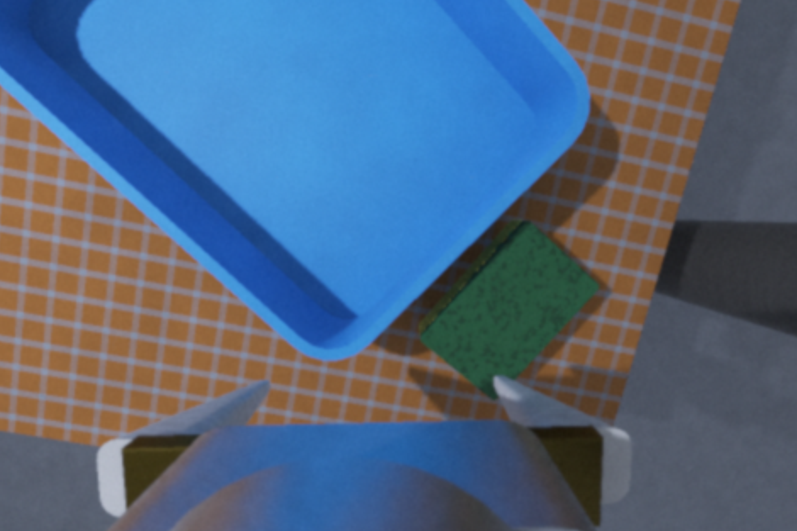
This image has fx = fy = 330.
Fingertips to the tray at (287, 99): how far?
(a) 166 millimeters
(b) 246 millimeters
a

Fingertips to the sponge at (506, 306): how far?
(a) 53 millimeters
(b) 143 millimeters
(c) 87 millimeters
c

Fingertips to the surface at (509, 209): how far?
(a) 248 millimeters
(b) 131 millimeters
b

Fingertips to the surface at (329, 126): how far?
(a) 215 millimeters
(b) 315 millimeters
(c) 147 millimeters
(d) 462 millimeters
c

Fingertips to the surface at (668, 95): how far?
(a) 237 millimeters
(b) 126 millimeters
a

